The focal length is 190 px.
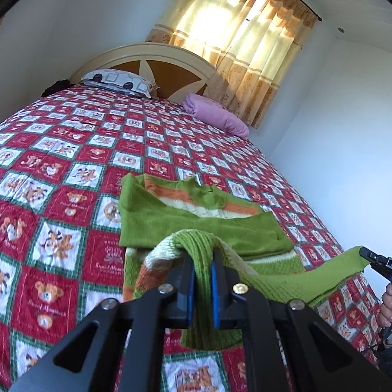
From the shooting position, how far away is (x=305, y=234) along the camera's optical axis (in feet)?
1.95

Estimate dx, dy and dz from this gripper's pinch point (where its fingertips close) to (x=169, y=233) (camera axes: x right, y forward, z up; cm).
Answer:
(-5.0, 18.7, -2.3)

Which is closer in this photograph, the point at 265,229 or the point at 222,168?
the point at 265,229

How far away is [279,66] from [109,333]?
2.33 metres

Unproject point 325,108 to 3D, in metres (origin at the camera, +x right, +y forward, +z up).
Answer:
(1.523, 1.608, 1.065)

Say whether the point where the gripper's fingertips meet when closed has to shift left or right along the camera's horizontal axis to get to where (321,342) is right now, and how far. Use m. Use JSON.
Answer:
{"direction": "right", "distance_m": 0.043}

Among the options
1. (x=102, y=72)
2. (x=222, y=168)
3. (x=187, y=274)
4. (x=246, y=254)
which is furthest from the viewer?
(x=102, y=72)

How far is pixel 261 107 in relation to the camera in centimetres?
184.3

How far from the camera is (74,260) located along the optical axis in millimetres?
207

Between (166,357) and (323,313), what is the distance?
1.266 feet

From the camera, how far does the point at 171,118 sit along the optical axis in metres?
1.05

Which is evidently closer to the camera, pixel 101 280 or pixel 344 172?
pixel 101 280

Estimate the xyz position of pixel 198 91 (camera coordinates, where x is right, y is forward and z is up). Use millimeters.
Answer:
(21, 1617, 1033)

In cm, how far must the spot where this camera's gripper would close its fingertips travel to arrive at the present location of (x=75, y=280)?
18.7

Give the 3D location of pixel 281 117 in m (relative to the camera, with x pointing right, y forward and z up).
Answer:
(1.076, 2.033, 1.020)

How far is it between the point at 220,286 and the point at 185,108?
1597mm

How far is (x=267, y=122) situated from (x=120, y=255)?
228.1cm

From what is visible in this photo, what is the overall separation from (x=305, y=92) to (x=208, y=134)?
1.83 m

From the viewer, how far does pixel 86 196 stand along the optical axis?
31.3 centimetres

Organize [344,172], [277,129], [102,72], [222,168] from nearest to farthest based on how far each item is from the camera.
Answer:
[222,168]
[102,72]
[344,172]
[277,129]

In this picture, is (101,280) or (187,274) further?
(101,280)

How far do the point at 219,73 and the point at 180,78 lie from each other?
38.3 centimetres

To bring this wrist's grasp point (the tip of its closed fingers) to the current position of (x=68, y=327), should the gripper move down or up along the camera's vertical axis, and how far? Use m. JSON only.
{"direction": "down", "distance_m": 0.107}

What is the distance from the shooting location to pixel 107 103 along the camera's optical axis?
0.85 meters

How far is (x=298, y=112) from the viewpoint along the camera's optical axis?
200.5cm

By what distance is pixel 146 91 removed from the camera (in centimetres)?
119.3

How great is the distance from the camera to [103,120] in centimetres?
64.4
